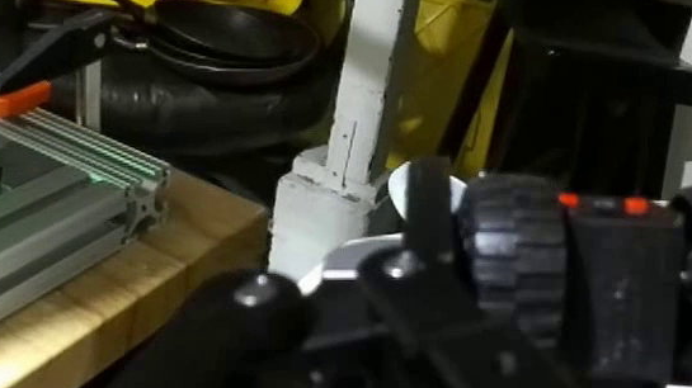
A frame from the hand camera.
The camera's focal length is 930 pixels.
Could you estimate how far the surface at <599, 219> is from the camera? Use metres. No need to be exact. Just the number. 0.14
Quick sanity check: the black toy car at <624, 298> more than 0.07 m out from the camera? Yes.
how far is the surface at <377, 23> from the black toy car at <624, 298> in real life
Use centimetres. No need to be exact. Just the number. 164
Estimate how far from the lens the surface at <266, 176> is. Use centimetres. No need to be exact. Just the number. 199
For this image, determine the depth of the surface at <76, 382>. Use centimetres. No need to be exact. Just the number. 46
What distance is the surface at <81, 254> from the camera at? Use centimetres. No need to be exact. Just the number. 48
